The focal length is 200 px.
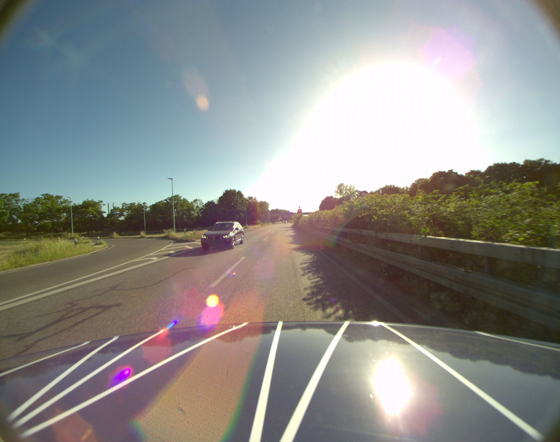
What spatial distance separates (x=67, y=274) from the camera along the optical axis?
740 cm

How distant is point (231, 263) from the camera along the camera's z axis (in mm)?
7939

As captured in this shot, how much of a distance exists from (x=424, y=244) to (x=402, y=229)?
127 centimetres

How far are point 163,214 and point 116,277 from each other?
240 ft

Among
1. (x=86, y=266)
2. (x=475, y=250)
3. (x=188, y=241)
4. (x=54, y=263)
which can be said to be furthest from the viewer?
(x=188, y=241)

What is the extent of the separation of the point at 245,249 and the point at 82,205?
67.5 metres

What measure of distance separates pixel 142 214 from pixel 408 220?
73.5 meters

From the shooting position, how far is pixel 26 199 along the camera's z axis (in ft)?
173

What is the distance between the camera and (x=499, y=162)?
7337cm

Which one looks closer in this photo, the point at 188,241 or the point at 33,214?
the point at 188,241

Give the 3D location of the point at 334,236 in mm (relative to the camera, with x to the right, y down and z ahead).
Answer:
(2778, 693, 10255)

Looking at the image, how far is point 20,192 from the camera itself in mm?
52289

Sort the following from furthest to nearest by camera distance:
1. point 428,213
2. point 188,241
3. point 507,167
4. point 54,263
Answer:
1. point 507,167
2. point 188,241
3. point 54,263
4. point 428,213

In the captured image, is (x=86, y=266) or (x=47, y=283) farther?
(x=86, y=266)

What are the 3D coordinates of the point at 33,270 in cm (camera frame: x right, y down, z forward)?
(-1150, 221, 914)

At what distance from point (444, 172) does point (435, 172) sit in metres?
2.71

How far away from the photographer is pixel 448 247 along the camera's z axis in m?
3.87

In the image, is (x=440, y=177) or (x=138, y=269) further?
(x=440, y=177)

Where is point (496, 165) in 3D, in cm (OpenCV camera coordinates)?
(8095, -2182, 7392)

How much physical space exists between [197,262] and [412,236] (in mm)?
7747

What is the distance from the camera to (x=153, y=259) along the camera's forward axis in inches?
372

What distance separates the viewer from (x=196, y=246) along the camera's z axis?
46.3 feet

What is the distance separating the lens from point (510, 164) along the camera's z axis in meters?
70.7
